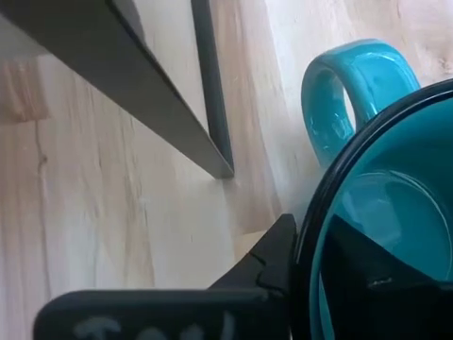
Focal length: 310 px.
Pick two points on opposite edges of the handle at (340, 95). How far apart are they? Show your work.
True span ≈ 5.0 cm
Endpoints: (306, 125), (394, 50)
Span in the image = √((394 - 306)² + (125 - 50)²) = 116 px
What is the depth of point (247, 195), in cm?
17.1
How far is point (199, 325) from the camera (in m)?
0.036
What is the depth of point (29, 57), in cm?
17.9
